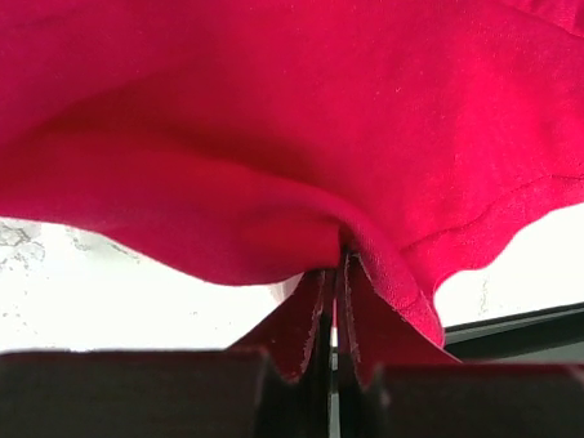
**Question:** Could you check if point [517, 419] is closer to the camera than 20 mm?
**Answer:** no

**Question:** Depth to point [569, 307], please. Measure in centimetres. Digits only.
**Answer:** 24.8

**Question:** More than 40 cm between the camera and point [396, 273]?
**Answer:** no

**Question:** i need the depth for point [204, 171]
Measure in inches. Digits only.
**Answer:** 5.1

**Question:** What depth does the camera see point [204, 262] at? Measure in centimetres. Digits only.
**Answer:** 14.8

